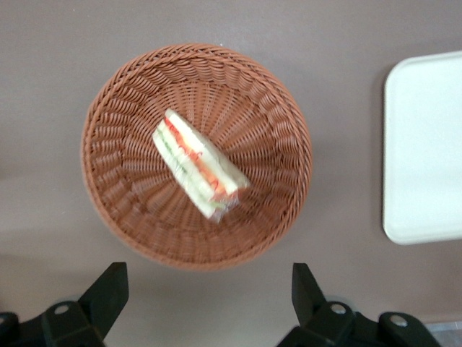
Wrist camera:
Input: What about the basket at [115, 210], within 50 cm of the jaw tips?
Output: Yes.
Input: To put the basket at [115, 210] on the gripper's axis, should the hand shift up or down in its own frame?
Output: Down.
